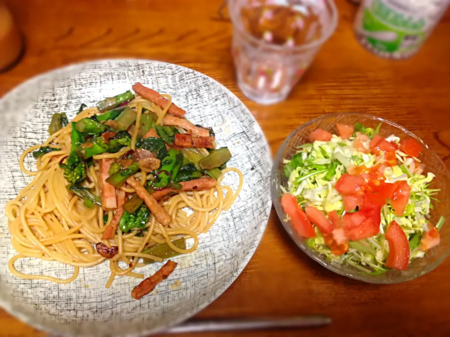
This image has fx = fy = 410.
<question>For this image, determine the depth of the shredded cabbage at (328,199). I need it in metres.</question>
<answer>0.334 metres</answer>
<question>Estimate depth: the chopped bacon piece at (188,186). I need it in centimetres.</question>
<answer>36.7 centimetres</answer>
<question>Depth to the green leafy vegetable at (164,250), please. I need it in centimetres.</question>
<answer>34.9 centimetres</answer>
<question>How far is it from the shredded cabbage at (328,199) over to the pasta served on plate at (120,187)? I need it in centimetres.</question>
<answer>17.6 centimetres</answer>
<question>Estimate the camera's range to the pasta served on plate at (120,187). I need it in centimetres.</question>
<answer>35.2 centimetres</answer>
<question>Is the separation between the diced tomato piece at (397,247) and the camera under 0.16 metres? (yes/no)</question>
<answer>no</answer>
